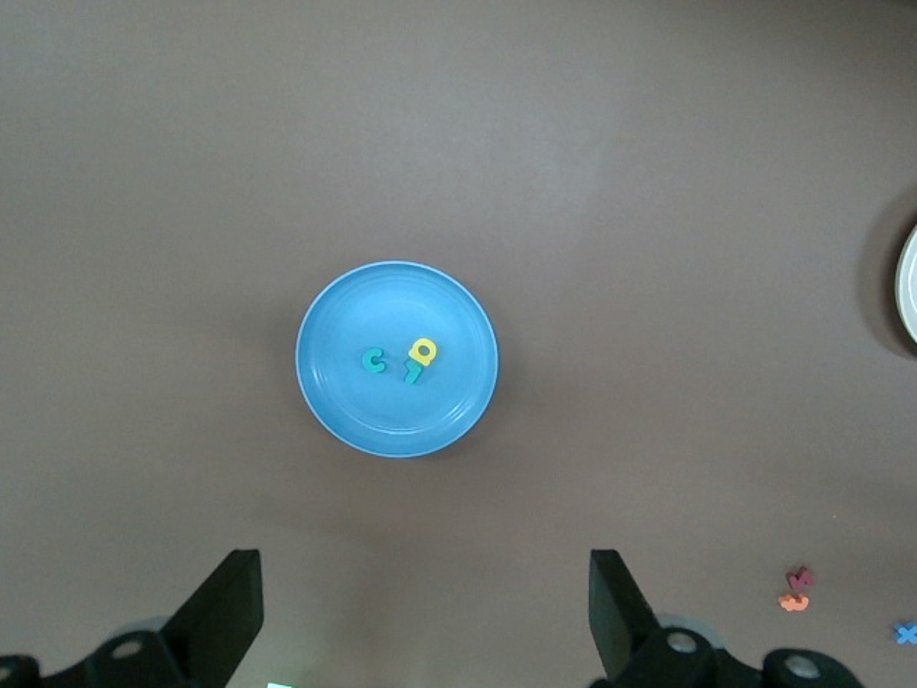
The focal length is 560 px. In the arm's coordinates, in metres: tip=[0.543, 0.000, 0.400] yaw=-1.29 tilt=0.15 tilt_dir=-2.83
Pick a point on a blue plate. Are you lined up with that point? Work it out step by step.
Blue plate: pixel (330, 409)
Spot straight below the gripper: (450, 317)
Offset right in the image ≈ -0.124 m
Offset up in the image ≈ -0.091 m
Image right, in the arm's axes = (cos(yaw), sin(yaw)) = (cos(-1.29), sin(-1.29)) = (0.277, -0.961)
Image up, in the arm's axes = (-sin(yaw), cos(yaw)) = (0.961, 0.277)
Move = offset right × image right + offset up × image up = -0.124 × (0.277, -0.961) + (-0.091) × (0.961, 0.277) = (-0.122, 0.094) m
New position = tip + move = (0.543, 0.000) + (-0.122, 0.094) = (0.421, 0.094) m
Distance to move = √((-0.122)² + 0.094²) = 0.154 m
Lined up (within 0.02 m)? 0.154 ≥ 0.02, so no
